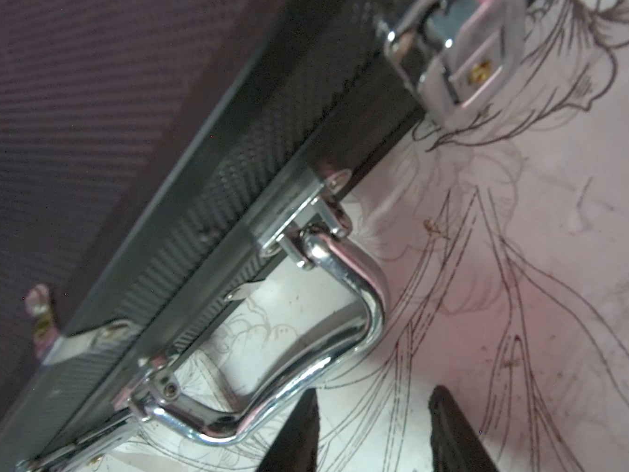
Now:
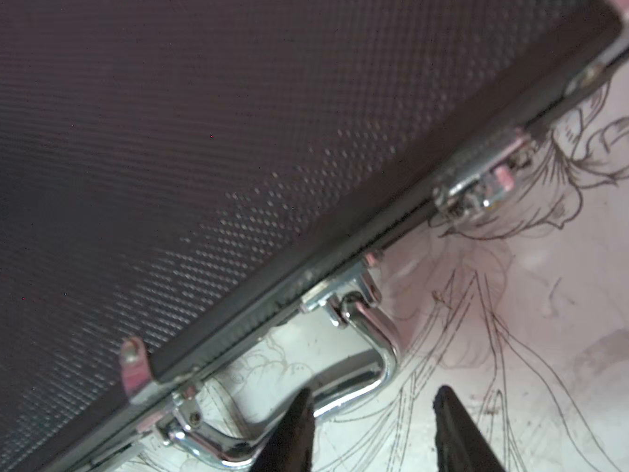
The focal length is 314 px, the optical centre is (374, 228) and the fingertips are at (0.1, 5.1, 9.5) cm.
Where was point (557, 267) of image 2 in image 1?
[587, 163]
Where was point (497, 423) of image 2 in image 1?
[518, 378]
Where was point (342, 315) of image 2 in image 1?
[306, 252]
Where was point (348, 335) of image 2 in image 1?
[329, 286]
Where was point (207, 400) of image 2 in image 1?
[196, 374]
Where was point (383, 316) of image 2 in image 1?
[364, 256]
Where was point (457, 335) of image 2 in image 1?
[459, 271]
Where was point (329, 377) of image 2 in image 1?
[314, 336]
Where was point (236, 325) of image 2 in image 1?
[155, 260]
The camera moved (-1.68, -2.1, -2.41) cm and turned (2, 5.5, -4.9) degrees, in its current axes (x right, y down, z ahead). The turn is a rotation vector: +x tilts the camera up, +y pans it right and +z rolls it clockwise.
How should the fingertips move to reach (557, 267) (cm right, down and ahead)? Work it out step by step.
Same point in image 1: (587, 163)
Lens distortion: small
Without the rotation = (587, 163) rotated by (-2, -5.5, 4.9) degrees = (549, 194)
Disparity in y = 194 − 267 = -73 px
Pixels from centre = 194 − 228 = -34 px
Depth = (focal length × move down − pixels from centre × move ahead) / disparity = (314 × (-2.1) − (-34) × (-2.41)) / (-73) = (-659.4 − 81.94) / (-73) = -741.34 / (-73) = 10.2 cm
Right of the camera = (x − centre x) × depth / focal length = (557 − 374) × 10.2 / 314 = 5.9 cm
Down from the camera = (y − centre y) × depth / focal length = (267 − 228) × 10.2 / 314 = 1.3 cm
Offset = (right, down, depth) − fingertips = (5.9, 1.3, 10.2) − (0.1, 5.1, 9.5) = (5.8, -3.8, 0.7) cm
Between the fingers? no
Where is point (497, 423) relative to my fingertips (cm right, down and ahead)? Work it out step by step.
Same point in image 1: (518, 378)
Lens distortion: small, but non-square pixels can throw off triangulation
Estimated depth ≈ 11.5 cm
Right of the camera ≈ 4.5 cm
Down from the camera ≈ 6.7 cm
Offset = (right, down, depth) − fingertips = (4.5, 6.7, 11.5) − (0.1, 5.1, 9.5) = (4.4, 1.6, 2.0) cm
Between the fingers? no
